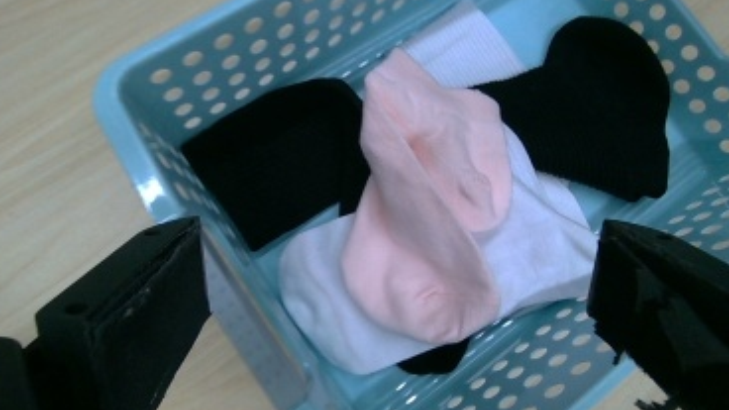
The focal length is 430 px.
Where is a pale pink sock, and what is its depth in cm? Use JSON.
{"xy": [436, 199], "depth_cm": 20.2}
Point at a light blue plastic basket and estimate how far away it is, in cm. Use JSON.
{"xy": [310, 28], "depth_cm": 21.7}
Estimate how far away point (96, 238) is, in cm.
23.2
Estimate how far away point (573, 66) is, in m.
0.268
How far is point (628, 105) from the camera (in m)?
0.265
